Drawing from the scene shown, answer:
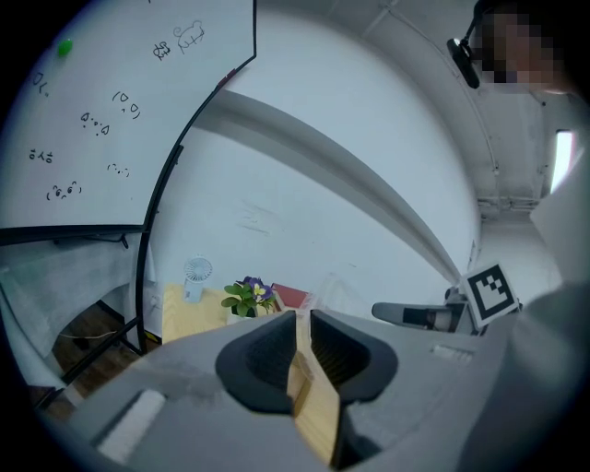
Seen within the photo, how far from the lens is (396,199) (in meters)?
0.736

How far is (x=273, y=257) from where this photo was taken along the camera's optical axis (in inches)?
27.02

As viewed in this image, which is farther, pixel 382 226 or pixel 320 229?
pixel 382 226

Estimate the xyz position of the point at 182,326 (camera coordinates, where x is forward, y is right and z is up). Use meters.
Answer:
(0.209, -0.240, -0.184)

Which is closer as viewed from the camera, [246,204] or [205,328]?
[205,328]

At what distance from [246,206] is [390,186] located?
30.13 inches

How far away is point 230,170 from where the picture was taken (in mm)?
581

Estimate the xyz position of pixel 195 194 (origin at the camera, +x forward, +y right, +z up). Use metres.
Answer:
(0.549, -0.483, 0.206)

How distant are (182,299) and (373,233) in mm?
994

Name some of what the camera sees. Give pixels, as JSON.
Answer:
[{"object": "container", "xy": [336, 288]}]

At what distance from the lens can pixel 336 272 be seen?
2.624 ft

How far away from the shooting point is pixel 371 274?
88.6cm

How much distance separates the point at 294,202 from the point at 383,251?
715 mm

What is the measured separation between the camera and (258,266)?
670 mm

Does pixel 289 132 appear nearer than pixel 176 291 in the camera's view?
No

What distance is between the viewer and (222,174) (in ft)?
1.881

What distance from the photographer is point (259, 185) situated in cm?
62.8

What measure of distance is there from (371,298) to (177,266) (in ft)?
4.074
